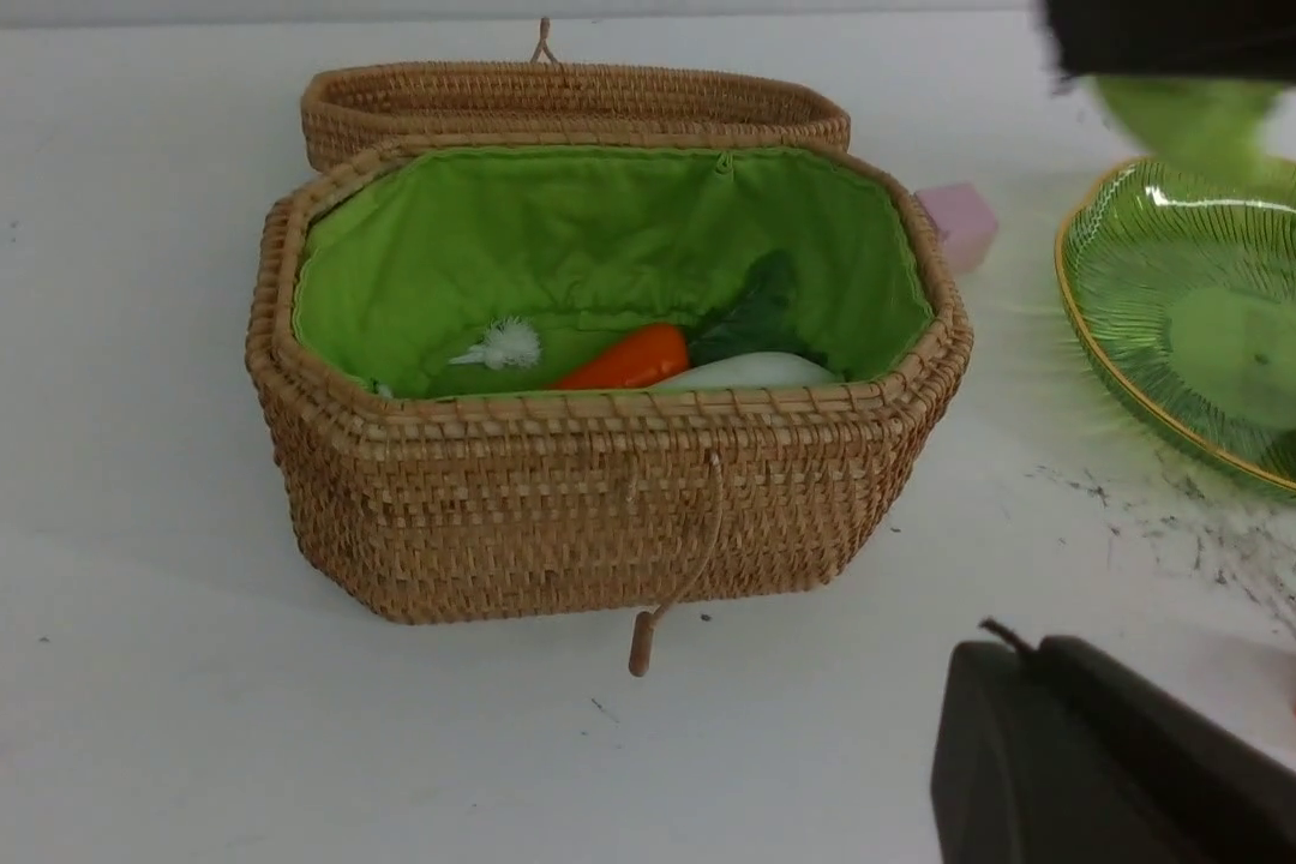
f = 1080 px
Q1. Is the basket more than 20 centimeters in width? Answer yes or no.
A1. Yes

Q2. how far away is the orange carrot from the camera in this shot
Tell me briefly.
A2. The distance between the lens and the orange carrot is 48.7 centimeters.

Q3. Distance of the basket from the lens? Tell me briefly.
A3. The camera sees the basket at a depth of 37.2 centimeters.

